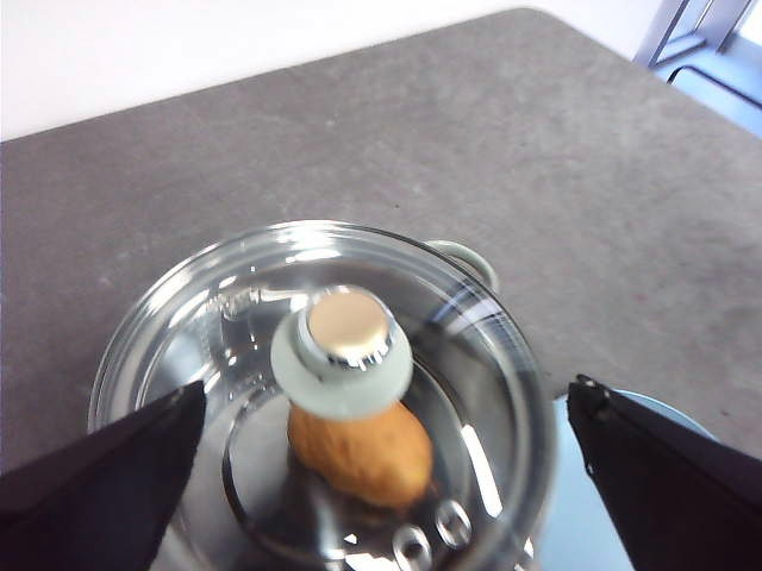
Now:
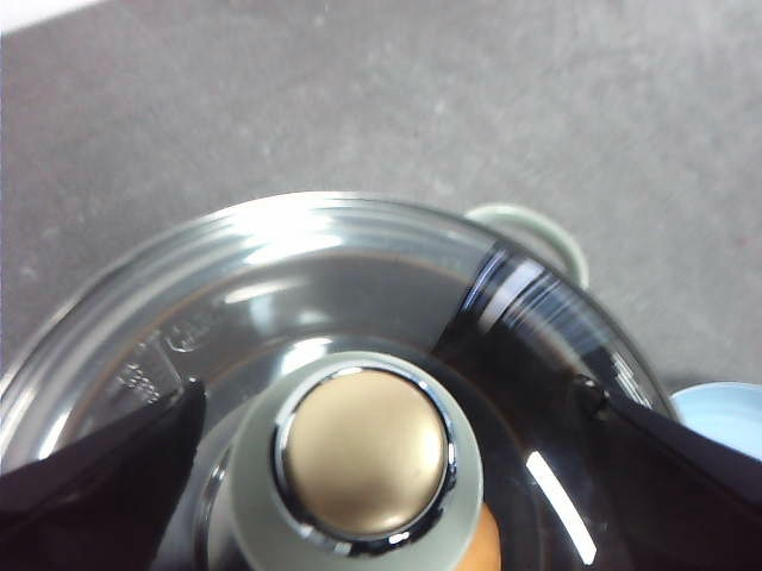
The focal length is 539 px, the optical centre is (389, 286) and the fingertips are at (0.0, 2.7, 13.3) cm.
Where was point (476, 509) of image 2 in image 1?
[404, 372]
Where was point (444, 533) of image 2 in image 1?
[386, 375]
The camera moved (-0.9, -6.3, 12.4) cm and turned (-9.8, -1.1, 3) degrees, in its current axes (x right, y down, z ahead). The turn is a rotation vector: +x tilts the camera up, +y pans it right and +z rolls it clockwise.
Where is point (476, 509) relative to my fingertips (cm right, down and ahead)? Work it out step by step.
Match in image 1: (404, 372)
Lens distortion: small
Corrected for the turn = (404, 372) rotated by (9.8, 1.1, -3) degrees = (416, 278)
Shift in y = 278 - 509 = -231 px
Pixels from centre = 278 - 286 = -8 px
Depth = (focal length * move down - pixels from centre * move ahead) / shift = (539 * (-6.3) - (-8) * 12.4) / (-231) = (-3395.7 - (-99.2)) / (-231) = -3296.5 / (-231) = 14.3 cm
Right of the camera = (x - centre x) * depth / focal length = (476 - 389) * 14.3 / 539 = 2.3 cm
Down from the camera = (y - centre y) * depth / focal length = (509 - 286) * 14.3 / 539 = 5.9 cm
From the fingertips = (right, down, depth) - fingertips = (2.3, 5.9, 14.3) - (0.0, 2.7, 13.3) = (2.3, 3.2, 1.0) cm
Between the fingers? no
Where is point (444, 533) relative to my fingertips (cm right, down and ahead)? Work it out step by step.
Match in image 1: (386, 375)
Lens distortion: small
Corrected for the turn = (386, 375) rotated by (9.8, 1.1, -3) degrees = (399, 282)
Shift in y = 282 - 533 = -251 px
Pixels from centre = 282 - 286 = -4 px
Depth = (focal length * move down - pixels from centre * move ahead) / shift = (539 * (-6.3) - (-4) * 12.4) / (-251) = (-3395.7 - (-49.6)) / (-251) = -3346.1 / (-251) = 13.3 cm
Right of the camera = (x - centre x) * depth / focal length = (444 - 389) * 13.3 / 539 = 1.4 cm
Down from the camera = (y - centre y) * depth / focal length = (533 - 286) * 13.3 / 539 = 6.1 cm
From the fingertips = (right, down, depth) - fingertips = (1.4, 6.1, 13.3) - (0.0, 2.7, 13.3) = (1.4, 3.4, 0.0) cm
Between the fingers? no
